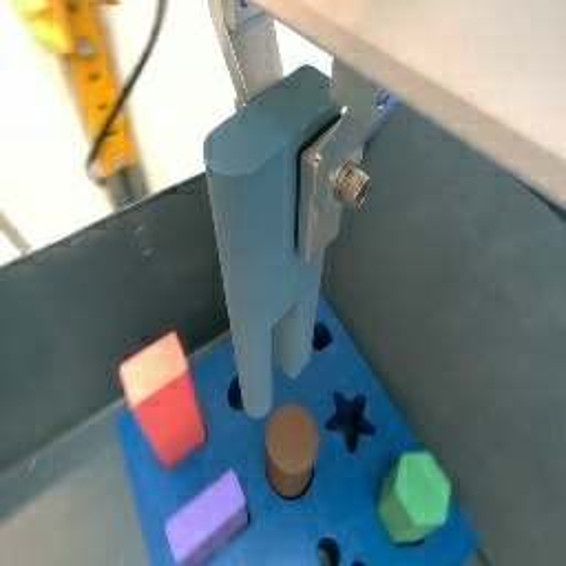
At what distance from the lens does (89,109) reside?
29.2 cm

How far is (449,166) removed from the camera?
1.153 ft

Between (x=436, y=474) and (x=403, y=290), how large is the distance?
0.16m

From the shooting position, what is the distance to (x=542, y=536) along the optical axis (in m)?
0.28

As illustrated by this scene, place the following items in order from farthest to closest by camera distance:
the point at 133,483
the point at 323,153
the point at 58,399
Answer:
1. the point at 58,399
2. the point at 133,483
3. the point at 323,153

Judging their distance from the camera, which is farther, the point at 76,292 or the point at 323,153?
the point at 76,292

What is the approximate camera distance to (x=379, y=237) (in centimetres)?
39.3

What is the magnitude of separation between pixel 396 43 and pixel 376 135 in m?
0.36

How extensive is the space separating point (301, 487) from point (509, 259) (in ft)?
0.79

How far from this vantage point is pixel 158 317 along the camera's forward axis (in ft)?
1.18

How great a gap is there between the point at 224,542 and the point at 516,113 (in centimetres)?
28.3

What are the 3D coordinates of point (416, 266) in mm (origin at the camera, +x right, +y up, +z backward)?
(148, 13, -364)

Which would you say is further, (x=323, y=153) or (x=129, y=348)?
(x=129, y=348)

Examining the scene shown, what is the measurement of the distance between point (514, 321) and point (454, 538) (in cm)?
15.0

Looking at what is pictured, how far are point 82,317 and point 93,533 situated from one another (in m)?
0.15

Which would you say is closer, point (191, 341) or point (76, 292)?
point (76, 292)

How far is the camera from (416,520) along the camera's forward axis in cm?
23.5

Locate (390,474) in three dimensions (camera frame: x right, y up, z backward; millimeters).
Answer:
(90, -113, -270)

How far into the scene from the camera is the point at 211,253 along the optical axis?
0.37 m

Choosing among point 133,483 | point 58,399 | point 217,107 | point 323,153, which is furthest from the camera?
point 217,107

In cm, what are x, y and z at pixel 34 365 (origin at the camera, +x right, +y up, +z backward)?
(-21.9, -5.6, -30.9)

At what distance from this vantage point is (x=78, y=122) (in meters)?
0.31

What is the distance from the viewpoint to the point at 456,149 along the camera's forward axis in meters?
0.35
